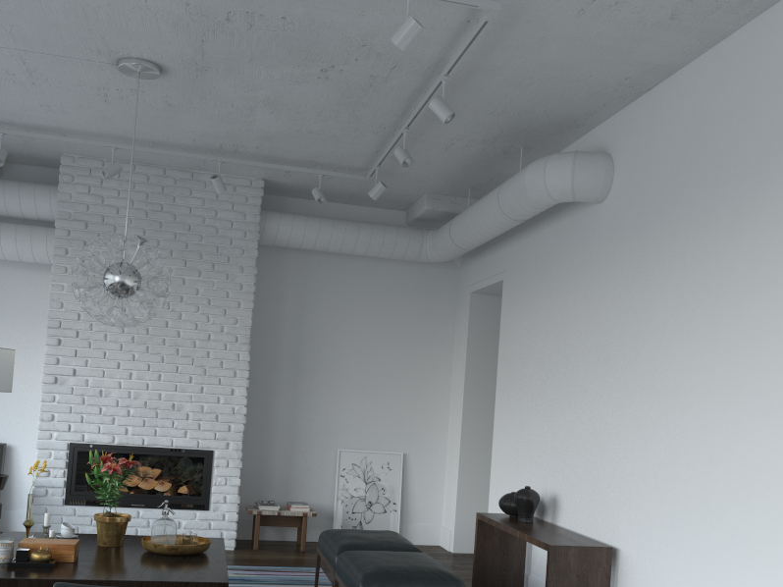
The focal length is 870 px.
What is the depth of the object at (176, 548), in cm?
500.7
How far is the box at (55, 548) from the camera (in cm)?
454.7
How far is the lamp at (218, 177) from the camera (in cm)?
681.4
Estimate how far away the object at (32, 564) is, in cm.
437.0
